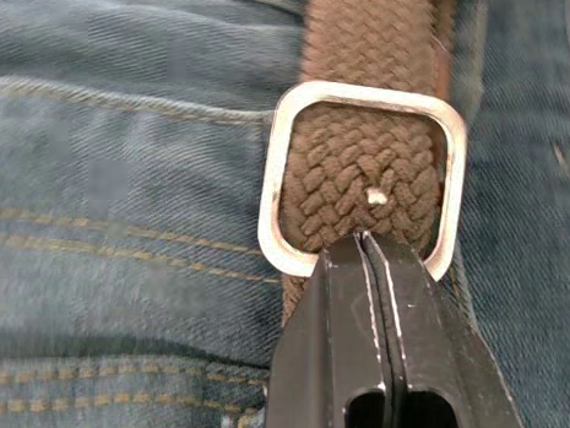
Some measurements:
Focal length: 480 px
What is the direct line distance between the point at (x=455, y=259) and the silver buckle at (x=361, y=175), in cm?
4 cm
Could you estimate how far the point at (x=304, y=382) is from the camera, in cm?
6 cm
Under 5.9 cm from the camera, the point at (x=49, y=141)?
no
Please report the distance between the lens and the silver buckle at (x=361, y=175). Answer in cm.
10 cm
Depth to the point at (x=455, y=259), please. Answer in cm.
11 cm
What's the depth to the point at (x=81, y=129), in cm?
12 cm
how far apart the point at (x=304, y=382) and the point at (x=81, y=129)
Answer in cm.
9 cm
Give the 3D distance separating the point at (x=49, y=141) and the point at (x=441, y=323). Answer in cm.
10 cm
